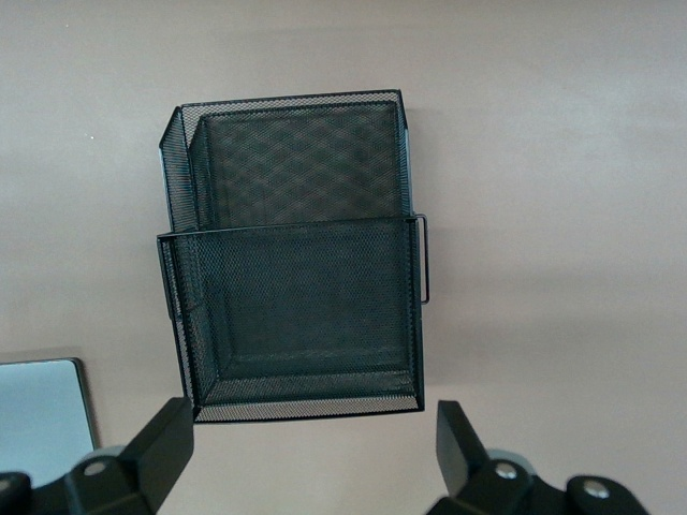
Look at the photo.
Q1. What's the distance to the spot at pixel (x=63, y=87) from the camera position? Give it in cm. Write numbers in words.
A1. fifty-one centimetres

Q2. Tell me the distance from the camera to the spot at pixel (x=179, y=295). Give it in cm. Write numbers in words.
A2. forty-two centimetres

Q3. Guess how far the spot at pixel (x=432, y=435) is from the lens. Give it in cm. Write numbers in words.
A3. fifty-nine centimetres

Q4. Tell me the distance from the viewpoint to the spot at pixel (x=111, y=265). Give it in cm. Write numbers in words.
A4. fifty-five centimetres

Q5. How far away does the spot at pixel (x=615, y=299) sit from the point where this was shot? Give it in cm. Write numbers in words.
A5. fifty-five centimetres

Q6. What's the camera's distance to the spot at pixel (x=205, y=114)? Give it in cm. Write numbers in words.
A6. fifty centimetres

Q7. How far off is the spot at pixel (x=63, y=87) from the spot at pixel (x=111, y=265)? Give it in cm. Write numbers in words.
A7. twenty-three centimetres

